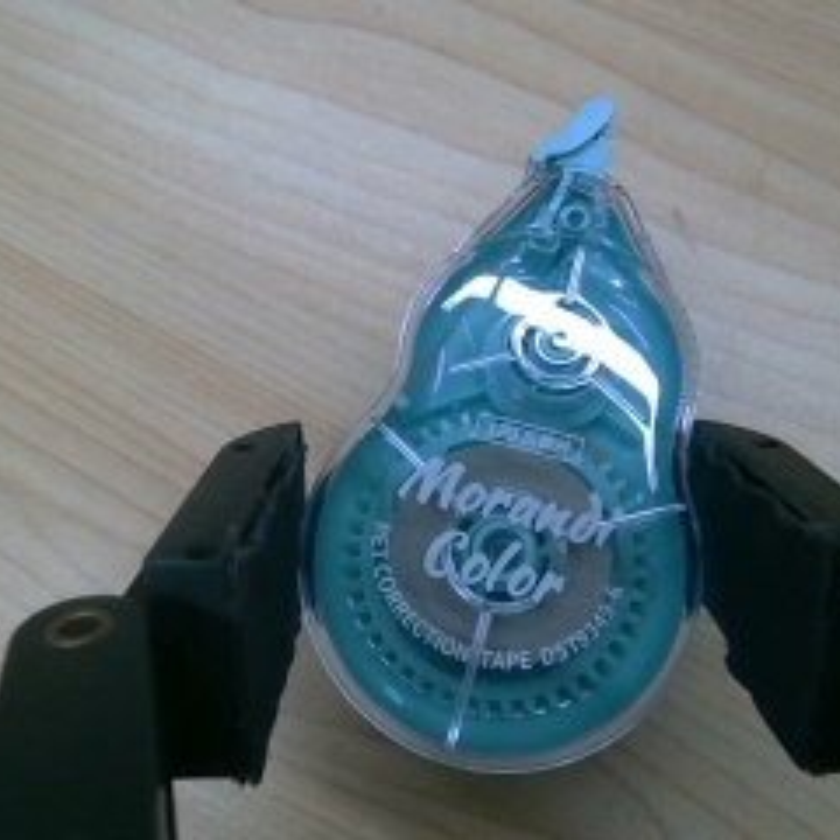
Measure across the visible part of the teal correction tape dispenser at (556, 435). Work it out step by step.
Actual size ≈ 4.0 cm
Opposite edges: (349, 439), (688, 433)
Apparent size = √((688 − 349)² + (439 − 433)²) = 339 px
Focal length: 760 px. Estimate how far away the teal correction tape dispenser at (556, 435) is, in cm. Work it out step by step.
Distance from the camera = focal length × actual size ÷ apparent size = 760 × 4.0 ÷ 339 = 9.0 cm
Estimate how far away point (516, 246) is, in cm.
9.3
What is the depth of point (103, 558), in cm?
13.0
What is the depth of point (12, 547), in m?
0.13
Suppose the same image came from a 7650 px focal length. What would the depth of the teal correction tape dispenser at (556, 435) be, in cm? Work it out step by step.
Distance from the camera = focal length × actual size ÷ apparent size = 7650 × 4.0 ÷ 339 = 90.3 cm
